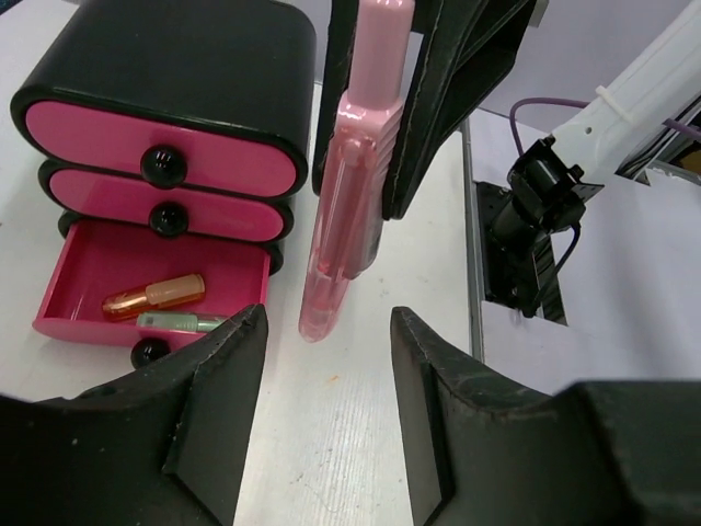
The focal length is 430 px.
If I wanted my jaws lined up with the pale pink pen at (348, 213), how far would I slide sideways? Use cm. Digits only. Positive means right. -> +0.7
how far to the magenta-pink drawer at (173, 213) from the fingertips
Use cm. Digits only. -> 22.9
